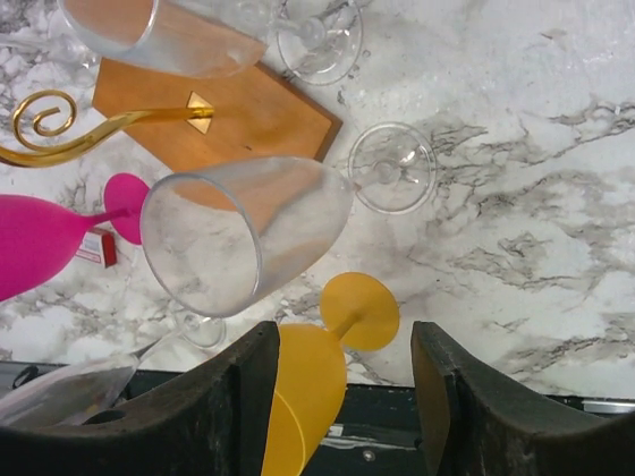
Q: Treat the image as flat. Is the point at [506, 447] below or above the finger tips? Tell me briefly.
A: In the image, the point at [506, 447] is below the finger tips.
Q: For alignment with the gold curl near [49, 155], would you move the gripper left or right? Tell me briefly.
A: I'm going with left.
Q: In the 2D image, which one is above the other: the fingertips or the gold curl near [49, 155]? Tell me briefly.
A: The gold curl near [49, 155] appears above the fingertips in the 2D image.
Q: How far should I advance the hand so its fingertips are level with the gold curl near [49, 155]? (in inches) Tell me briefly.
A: The gold curl near [49, 155]: 5.8 inches.
